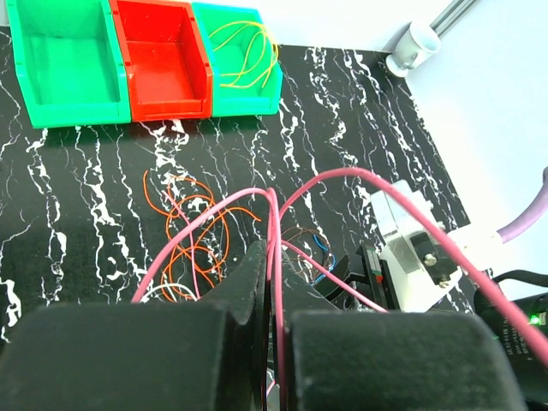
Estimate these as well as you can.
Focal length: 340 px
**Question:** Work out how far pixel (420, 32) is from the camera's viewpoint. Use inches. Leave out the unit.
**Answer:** 29.5

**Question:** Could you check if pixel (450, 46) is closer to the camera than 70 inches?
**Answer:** yes

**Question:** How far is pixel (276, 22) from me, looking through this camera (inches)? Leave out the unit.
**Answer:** 24.9

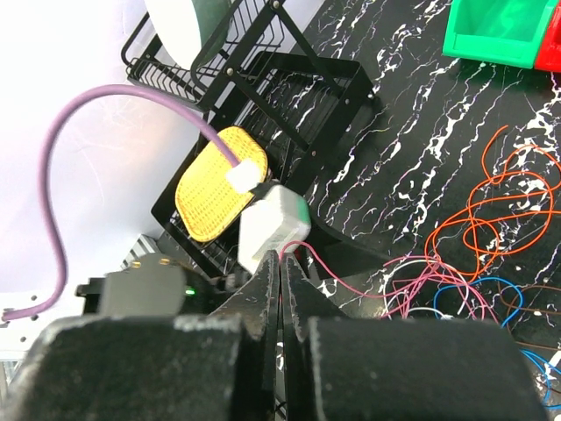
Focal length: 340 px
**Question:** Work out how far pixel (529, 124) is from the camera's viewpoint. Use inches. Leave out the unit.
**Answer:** 16.8

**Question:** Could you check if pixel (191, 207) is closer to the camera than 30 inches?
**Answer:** yes

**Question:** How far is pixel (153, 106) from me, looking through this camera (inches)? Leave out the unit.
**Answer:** 26.1

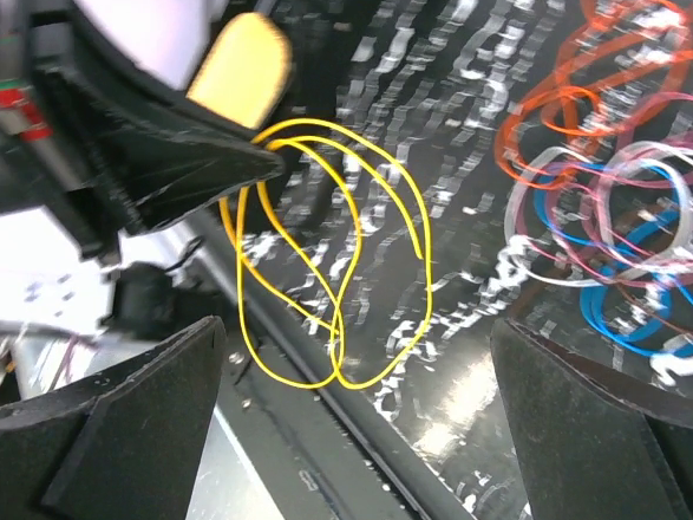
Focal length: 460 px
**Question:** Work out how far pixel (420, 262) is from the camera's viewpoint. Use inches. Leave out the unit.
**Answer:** 16.7

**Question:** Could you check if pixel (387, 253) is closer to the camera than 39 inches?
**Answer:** yes

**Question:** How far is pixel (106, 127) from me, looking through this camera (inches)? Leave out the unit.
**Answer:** 7.0

